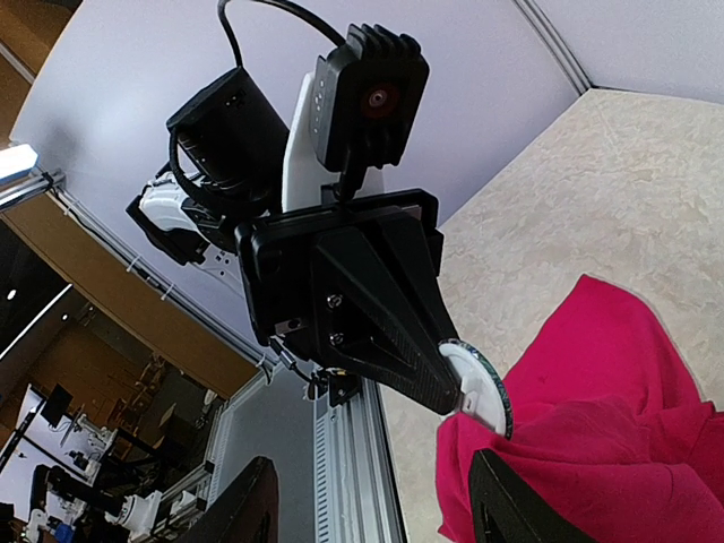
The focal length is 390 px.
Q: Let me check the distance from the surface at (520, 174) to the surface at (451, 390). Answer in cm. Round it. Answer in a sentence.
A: The distance separating the surface at (520, 174) and the surface at (451, 390) is roughly 67 cm.
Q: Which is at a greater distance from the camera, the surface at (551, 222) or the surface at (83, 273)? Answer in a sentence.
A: Of the pair the surface at (551, 222) and the surface at (83, 273), the one farther out is the surface at (83, 273).
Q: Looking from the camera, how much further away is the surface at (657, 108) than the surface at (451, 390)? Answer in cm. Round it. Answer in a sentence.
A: With the surface at (451, 390) set to zero depth, the surface at (657, 108) sits at 36 cm.
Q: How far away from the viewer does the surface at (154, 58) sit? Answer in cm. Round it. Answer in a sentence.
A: The camera sees the surface at (154, 58) at a depth of 61 cm.
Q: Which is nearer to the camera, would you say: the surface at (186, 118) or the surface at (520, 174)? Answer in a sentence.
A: Of the surface at (186, 118) and the surface at (520, 174), the camera is closer to the surface at (186, 118).
